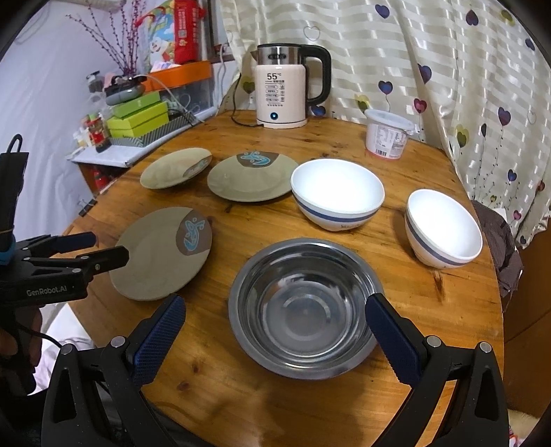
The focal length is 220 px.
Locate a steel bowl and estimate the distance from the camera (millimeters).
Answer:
(302, 306), 195 millimeters

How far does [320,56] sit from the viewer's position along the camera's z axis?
419mm

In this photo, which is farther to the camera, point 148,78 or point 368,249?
point 148,78

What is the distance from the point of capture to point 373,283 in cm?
17.1

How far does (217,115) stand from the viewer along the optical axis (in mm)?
684

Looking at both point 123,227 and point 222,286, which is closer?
point 222,286

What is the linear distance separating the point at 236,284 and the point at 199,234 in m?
0.11

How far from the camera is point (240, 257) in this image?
0.24 metres

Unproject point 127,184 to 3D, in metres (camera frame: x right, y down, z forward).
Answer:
(-0.325, -0.089, 0.388)

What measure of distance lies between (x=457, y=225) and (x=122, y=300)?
43.5cm

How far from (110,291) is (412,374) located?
1.007 feet

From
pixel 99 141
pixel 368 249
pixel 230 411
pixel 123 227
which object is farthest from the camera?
pixel 99 141

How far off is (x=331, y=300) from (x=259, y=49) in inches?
22.58

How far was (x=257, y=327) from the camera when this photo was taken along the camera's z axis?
0.553ft

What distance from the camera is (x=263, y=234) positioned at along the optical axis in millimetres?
269

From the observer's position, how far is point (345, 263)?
195 mm

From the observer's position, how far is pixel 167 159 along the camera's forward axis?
1.352ft

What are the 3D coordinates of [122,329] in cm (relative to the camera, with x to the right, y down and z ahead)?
(-17.0, 11.6, 17.3)
